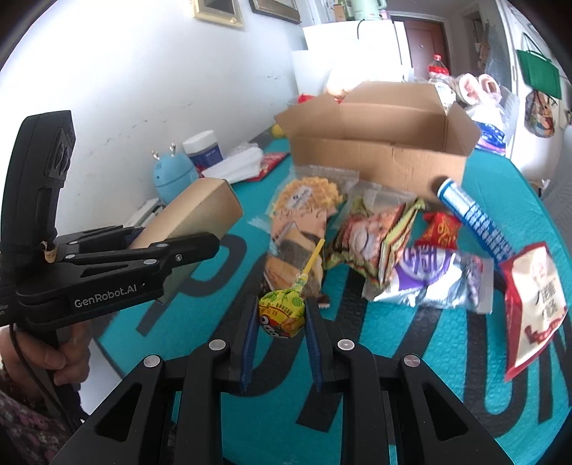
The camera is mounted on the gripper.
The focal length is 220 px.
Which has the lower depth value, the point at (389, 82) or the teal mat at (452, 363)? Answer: The teal mat at (452, 363)
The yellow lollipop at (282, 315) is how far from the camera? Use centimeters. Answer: 10.2 centimeters
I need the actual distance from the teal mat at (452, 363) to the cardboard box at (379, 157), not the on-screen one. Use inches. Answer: 8.7 inches
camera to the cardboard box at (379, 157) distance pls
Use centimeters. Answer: 22.1 centimeters
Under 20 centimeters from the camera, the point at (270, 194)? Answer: No
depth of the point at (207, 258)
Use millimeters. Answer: 148 millimeters
